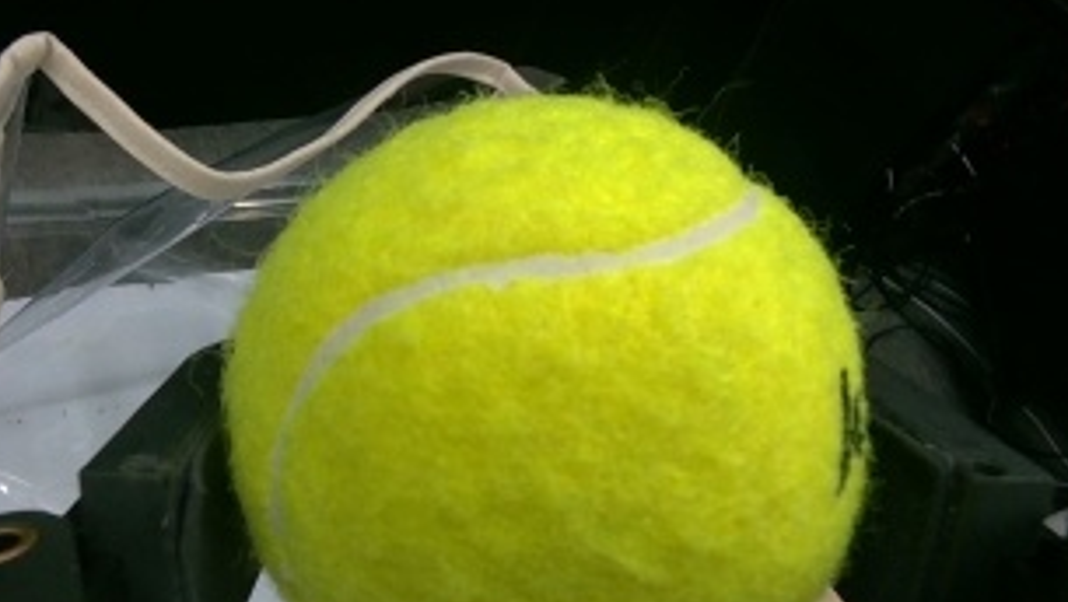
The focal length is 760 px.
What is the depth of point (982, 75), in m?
1.48
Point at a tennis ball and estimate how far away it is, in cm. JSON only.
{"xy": [548, 376], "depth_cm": 5.7}
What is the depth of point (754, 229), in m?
0.06
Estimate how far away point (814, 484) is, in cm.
6.3
